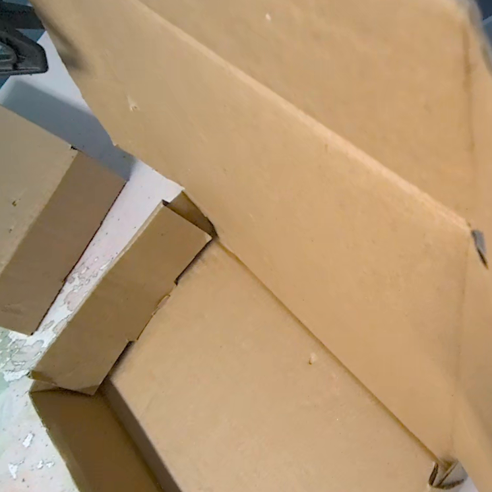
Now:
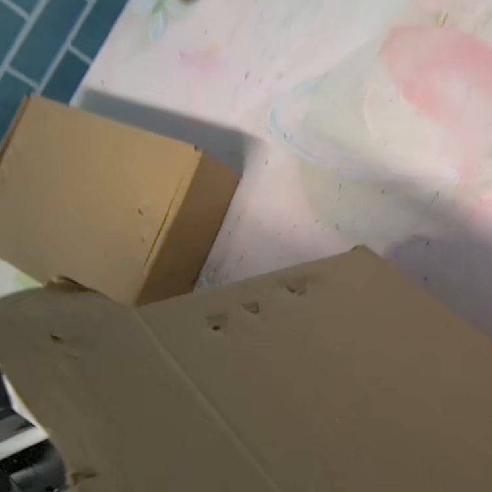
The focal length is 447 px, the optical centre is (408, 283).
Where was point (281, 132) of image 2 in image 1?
hidden
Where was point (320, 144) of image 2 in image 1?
hidden
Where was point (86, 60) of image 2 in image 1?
hidden
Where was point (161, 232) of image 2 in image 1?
[26, 225]
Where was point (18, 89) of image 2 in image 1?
out of view
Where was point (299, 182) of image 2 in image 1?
[177, 191]
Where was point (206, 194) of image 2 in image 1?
[82, 193]
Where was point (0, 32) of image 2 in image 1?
out of view
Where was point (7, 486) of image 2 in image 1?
moved
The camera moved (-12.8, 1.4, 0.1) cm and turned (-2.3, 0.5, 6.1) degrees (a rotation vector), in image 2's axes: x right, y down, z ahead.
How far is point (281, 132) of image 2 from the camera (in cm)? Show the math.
Same point in image 1: hidden, so can't triangulate
Depth ~ 43.1 cm
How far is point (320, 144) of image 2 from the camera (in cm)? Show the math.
Same point in image 1: hidden, so can't triangulate
Depth ~ 41.3 cm
